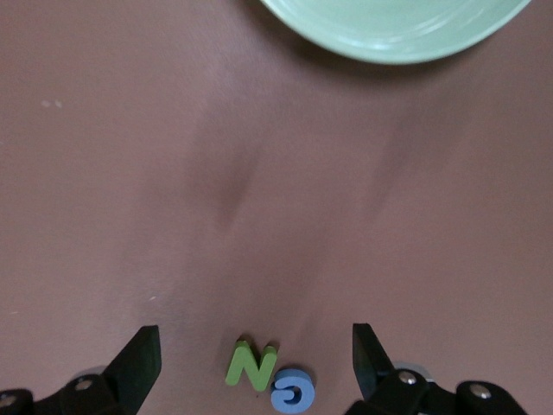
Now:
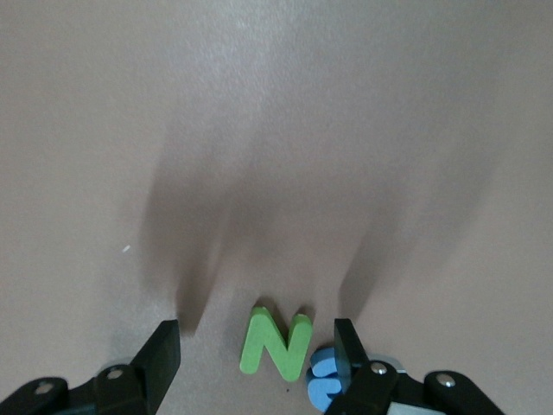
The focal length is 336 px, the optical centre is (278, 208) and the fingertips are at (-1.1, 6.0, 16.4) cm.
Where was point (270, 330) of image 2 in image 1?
[248, 357]
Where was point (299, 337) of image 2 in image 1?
[267, 361]
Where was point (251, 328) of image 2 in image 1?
[235, 355]
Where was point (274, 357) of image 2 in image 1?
[249, 374]
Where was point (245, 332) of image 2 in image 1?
[231, 357]
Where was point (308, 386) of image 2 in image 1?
[272, 394]
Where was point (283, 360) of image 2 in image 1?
[256, 376]
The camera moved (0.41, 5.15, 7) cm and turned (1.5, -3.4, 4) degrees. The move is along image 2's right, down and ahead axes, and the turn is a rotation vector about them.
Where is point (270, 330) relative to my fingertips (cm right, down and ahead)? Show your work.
Match in image 1: (248, 357)
Lens distortion: small
Corrected for the turn = (248, 357) rotated by (-1.5, 3.4, -4) degrees = (279, 368)
Disparity in y = 368 - 330 = 38 px
Pixels from centre = 368 - 208 = 160 px
Depth = (focal length * move down - pixels from centre * move ahead) / disparity = (336 * 5.15 - 160 * 7) / 38 = (1730.4 - 1120) / 38 = 610.4 / 38 = 16.1 cm
Right of the camera = (x - centre x) * depth / focal length = (270 - 278) * 16.1 / 336 = -0.4 cm
Down from the camera = (y - centre y) * depth / focal length = (330 - 208) * 16.1 / 336 = 5.8 cm
From the fingertips = (right, down, depth) - fingertips = (-0.4, 5.8, 16.1) - (-1.1, 6.0, 16.4) = (0.7, -0.2, -0.3) cm
Between the fingers? yes
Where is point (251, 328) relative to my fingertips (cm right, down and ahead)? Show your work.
Match in image 1: (235, 355)
Lens distortion: small
Corrected for the turn = (235, 355) rotated by (-1.5, 3.4, -4) degrees = (265, 367)
Disparity in y = 367 - 328 = 39 px
Pixels from centre = 367 - 208 = 159 px
Depth = (focal length * move down - pixels from centre * move ahead) / disparity = (336 * 5.15 - 159 * 7) / 39 = (1730.4 - 1113) / 39 = 617.4 / 39 = 15.8 cm
Right of the camera = (x - centre x) * depth / focal length = (251 - 278) * 15.8 / 336 = -1.3 cm
Down from the camera = (y - centre y) * depth / focal length = (328 - 208) * 15.8 / 336 = 5.6 cm
From the fingertips = (right, down, depth) - fingertips = (-1.3, 5.6, 15.8) - (-1.1, 6.0, 16.4) = (-0.2, -0.4, -0.6) cm
Between the fingers? yes
